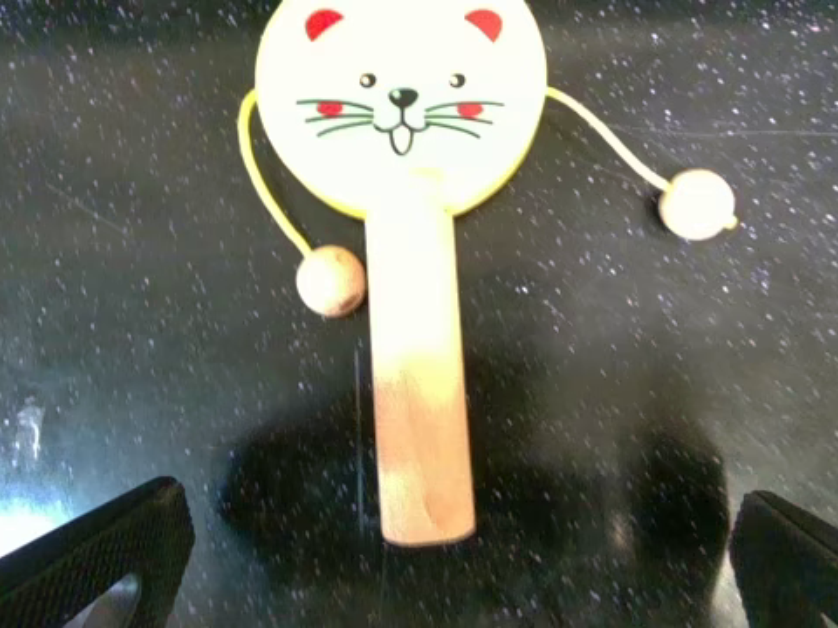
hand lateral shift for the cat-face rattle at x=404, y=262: Left 0.9 centimetres.
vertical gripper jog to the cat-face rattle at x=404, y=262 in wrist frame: Up 4.2 centimetres.
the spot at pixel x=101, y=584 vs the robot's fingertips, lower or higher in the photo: Lower.
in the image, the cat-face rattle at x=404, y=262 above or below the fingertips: Above.
